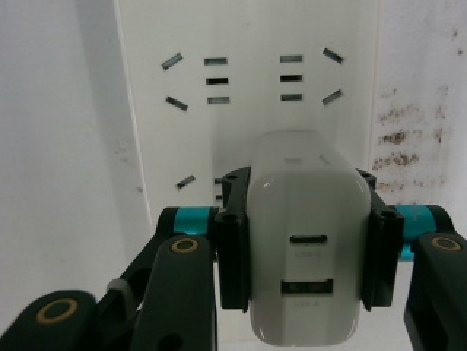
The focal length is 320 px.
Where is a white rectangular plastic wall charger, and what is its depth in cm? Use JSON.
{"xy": [308, 193], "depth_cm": 7.5}
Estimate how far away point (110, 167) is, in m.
0.142
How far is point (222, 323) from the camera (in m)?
0.121
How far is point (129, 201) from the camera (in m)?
0.147
